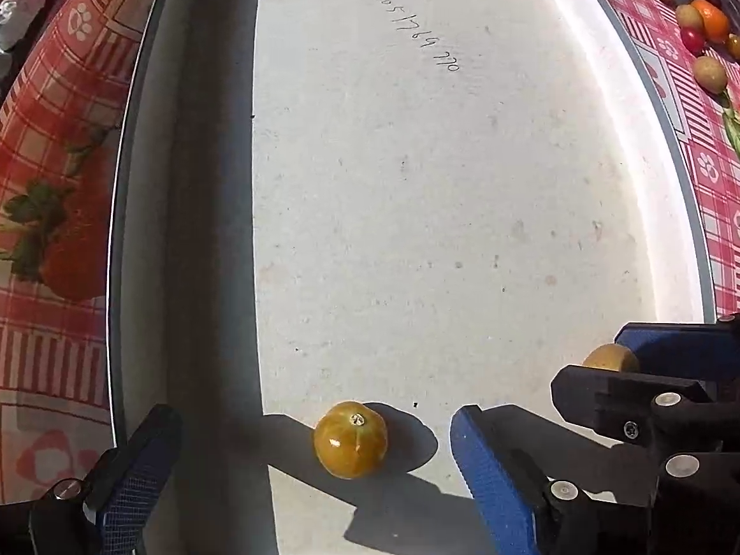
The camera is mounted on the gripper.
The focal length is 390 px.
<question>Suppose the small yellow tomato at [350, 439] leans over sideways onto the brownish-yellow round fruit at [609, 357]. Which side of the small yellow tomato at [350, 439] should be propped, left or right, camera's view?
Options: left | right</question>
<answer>right</answer>
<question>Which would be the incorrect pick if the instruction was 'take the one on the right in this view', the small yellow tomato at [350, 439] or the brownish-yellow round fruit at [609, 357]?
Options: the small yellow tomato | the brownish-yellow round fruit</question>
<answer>the small yellow tomato</answer>
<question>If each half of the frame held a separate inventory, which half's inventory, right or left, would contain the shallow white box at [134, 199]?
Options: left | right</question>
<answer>left</answer>
